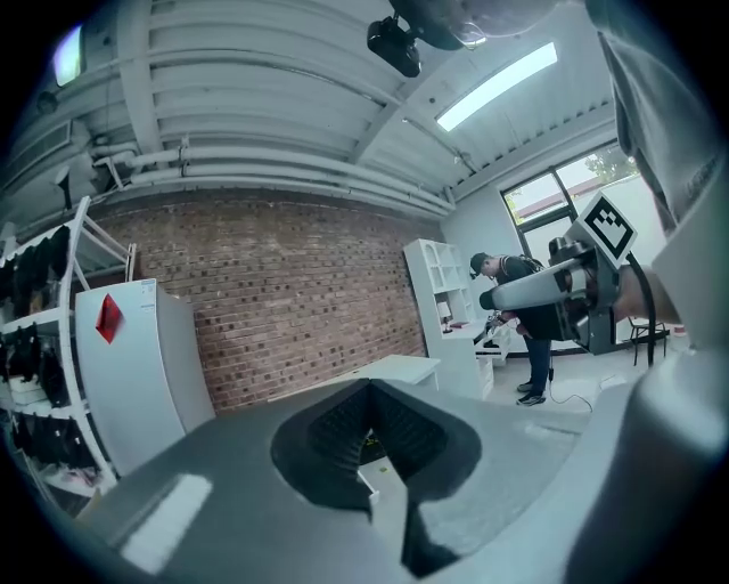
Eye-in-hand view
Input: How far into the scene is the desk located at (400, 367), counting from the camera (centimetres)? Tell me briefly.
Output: Estimated at 128 cm.
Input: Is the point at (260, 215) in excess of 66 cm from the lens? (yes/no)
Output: Yes
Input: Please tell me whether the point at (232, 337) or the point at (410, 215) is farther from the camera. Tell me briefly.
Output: It would be the point at (410, 215).
